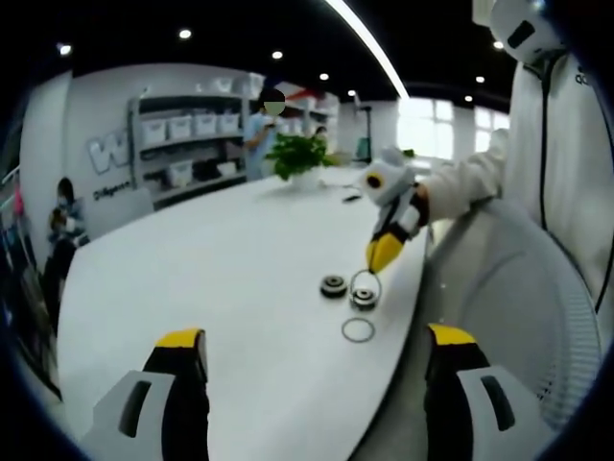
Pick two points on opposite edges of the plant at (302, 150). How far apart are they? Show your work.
Actual size ≈ 26.5 cm
Opposite edges: (272, 160), (325, 143)
Size in pixels = √((325 − 272)² + (160 − 143)²) = 56 px
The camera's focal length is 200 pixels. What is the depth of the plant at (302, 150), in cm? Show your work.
Depth = focal length × actual size / size in pixels = 200 × 26.5 / 56 = 94.6 cm
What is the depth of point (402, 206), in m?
0.26
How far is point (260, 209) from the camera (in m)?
0.77
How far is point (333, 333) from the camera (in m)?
0.25
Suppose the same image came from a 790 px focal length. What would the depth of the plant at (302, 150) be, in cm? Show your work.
Depth = focal length × actual size / size in pixels = 790 × 26.5 / 56 = 373.8 cm
